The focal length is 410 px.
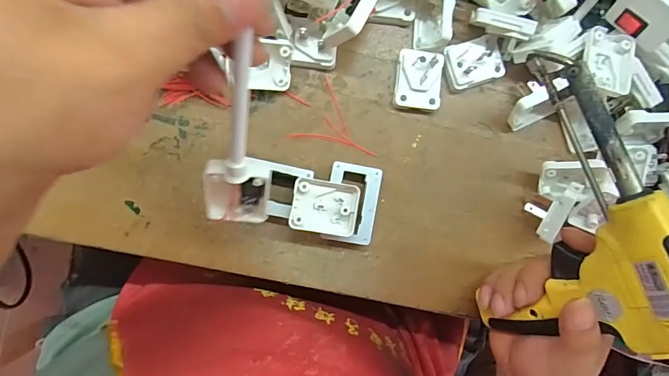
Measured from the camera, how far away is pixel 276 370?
10.63 inches

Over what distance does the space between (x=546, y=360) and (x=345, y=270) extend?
0.157 metres

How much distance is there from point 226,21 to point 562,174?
290mm

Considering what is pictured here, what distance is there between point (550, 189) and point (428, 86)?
0.136 m

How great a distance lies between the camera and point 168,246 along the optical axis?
325 millimetres

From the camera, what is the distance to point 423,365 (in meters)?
0.423

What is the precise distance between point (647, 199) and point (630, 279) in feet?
0.158

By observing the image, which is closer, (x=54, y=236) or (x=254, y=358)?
(x=254, y=358)

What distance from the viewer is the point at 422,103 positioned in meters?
0.325

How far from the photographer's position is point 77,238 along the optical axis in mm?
317

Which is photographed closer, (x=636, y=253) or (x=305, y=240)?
(x=636, y=253)

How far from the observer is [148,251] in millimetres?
327

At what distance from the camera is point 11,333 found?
23.39 inches

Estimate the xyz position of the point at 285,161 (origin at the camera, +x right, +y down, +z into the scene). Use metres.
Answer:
(-0.038, -0.022, 0.333)

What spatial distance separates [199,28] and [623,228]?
23.8 cm

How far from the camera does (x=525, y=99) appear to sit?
0.987ft

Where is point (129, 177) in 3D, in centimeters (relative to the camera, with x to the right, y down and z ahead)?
(-15.4, -0.9, 32.4)

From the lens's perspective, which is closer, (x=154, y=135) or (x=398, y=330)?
(x=154, y=135)

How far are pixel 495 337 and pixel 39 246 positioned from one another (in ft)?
2.014

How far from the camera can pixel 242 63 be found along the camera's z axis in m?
0.184

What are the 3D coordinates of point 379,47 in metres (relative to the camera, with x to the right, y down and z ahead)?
(0.038, -0.117, 0.331)

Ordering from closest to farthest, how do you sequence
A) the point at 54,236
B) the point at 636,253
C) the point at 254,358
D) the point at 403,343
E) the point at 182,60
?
the point at 182,60
the point at 636,253
the point at 254,358
the point at 54,236
the point at 403,343

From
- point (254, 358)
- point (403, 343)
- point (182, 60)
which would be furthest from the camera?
point (403, 343)
